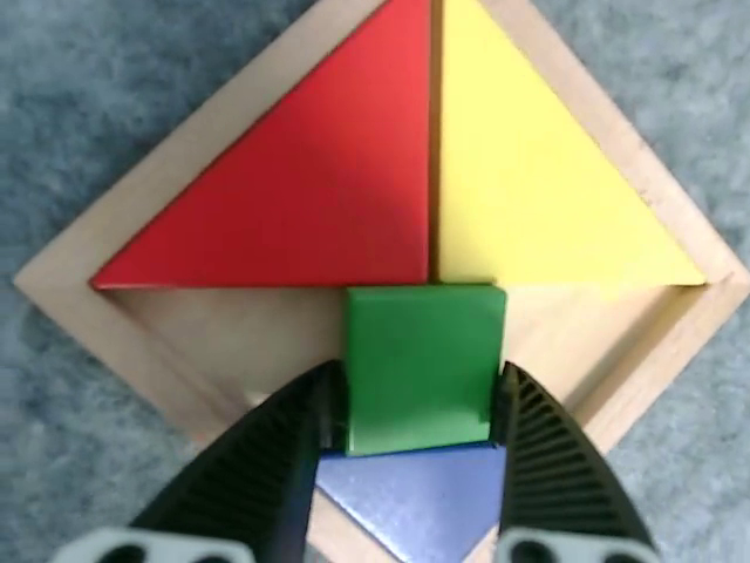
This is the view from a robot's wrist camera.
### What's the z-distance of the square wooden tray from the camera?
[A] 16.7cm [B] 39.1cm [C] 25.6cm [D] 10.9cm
[D]

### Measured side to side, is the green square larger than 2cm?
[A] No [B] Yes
[B]

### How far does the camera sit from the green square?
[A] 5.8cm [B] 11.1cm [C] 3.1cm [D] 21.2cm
[B]

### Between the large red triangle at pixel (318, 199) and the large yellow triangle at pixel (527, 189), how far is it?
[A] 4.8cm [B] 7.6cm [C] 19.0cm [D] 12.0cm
[A]

